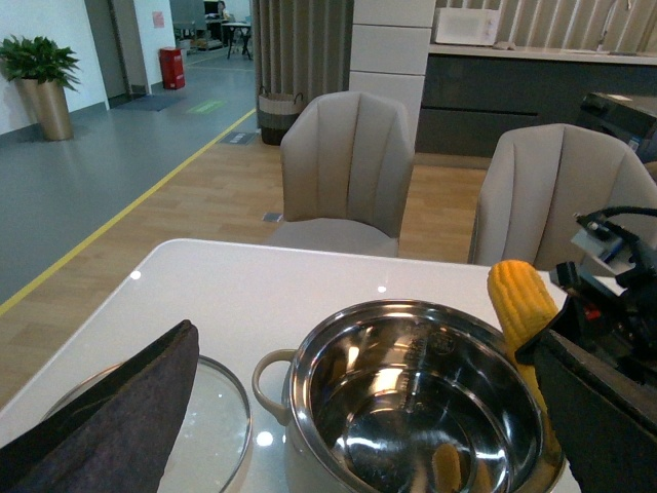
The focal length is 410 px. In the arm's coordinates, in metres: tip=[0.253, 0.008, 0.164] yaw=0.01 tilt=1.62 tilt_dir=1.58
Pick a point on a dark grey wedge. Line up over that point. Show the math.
Dark grey wedge: at (104, 421)
Where the gripper would land: below the picture
Gap right in the picture ≈ -0.045 m
Gap up in the picture ≈ -0.035 m (as if seen from straight overhead; perspective puts the point's pixel above the landing spot)
Picture right, in the arm's axes = (cos(yaw), sin(yaw)) = (cos(0.01), sin(0.01)) = (1.000, 0.010)
Picture up, in the arm's axes = (-sin(yaw), cos(yaw)) = (-0.010, 1.000)
Move = gap right × picture right + gap up × picture up = -0.045 × (1.000, 0.010) + (-0.035) × (-0.010, 1.000) = (-0.045, -0.035) m
Target = tip + move = (0.253, 0.008) + (-0.045, -0.035) = (0.208, -0.027) m
Length of the move = √((-0.045)² + (-0.035)²) = 0.057 m
Lined up to begin with (within 0.02 m)? 0.057 ≥ 0.02, so no
